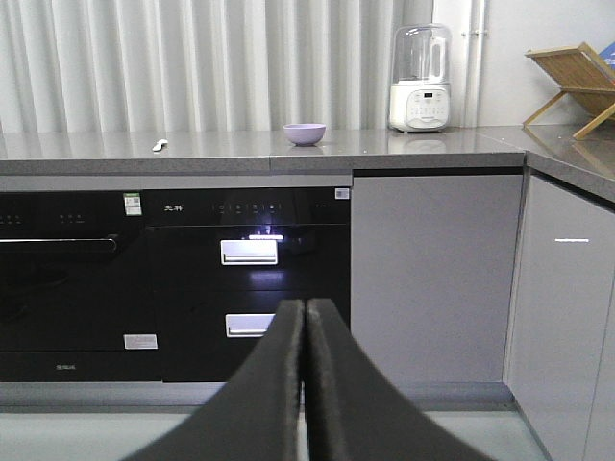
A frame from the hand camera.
Report the depth value at the wooden rack at pixel [577, 81]. [m]
1.57 meters.

Identify the one closer to the camera: the spot at pixel [443, 155] or the white blender-like appliance at pixel [420, 81].
The spot at pixel [443, 155].

the bowl at pixel [305, 134] further than 0.7 meters from cam
Yes.

the spot at pixel [102, 421] vs the spot at pixel [495, 93], which is further away
The spot at pixel [495, 93].

Is the spot at pixel [94, 436] less than 3 meters out from the lens?
Yes.

How far away from the viewer does the spot at pixel [361, 342] sit (m)?
1.44 meters.

Find the depth of the spot at pixel [53, 69]. [m]
1.88 meters.

